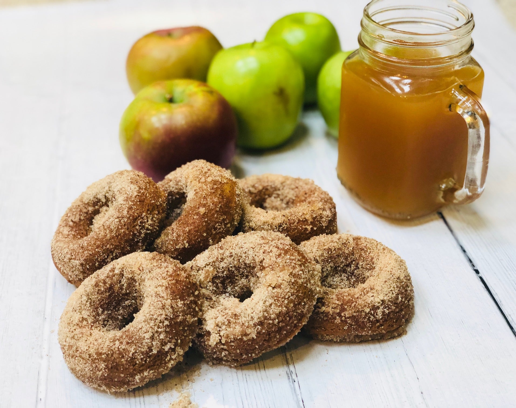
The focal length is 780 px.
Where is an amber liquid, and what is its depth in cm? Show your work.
Pixel: (402, 135)
Edges: (391, 217), (411, 68)
Span in the image = sqrt((411 - 391)^2 + (217 - 68)^2) = 150 px
Actual span ≈ 8.6 cm
Depth = focal length * actual span / span in the image = 780 * 8.6 / 150 = 44.7 cm
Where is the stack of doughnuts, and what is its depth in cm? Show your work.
Pixel: (213, 274)
Edges: (64, 276), (404, 268)
Span in the image = sqrt((404 - 64)^2 + (276 - 268)^2) = 340 px
Actual span ≈ 17.2 cm
Depth = focal length * actual span / span in the image = 780 * 17.2 / 340 = 39.5 cm
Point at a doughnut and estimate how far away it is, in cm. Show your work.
Pixel: (129, 322)
Edges: (73, 374), (185, 268)
Span in the image = sqrt((185 - 73)^2 + (374 - 268)^2) = 154 px
Actual span ≈ 7.4 cm
Depth = focal length * actual span / span in the image = 780 * 7.4 / 154 = 37.5 cm
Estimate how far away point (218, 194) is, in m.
0.41
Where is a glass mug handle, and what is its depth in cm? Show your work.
Pixel: (474, 148)
Edges: (468, 202), (472, 91)
Span in the image = sqrt((472 - 468)^2 + (202 - 91)^2) = 111 px
Actual span ≈ 6.1 cm
Depth = focal length * actual span / span in the image = 780 * 6.1 / 111 = 42.9 cm
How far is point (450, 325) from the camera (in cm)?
40.4
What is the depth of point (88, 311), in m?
0.38
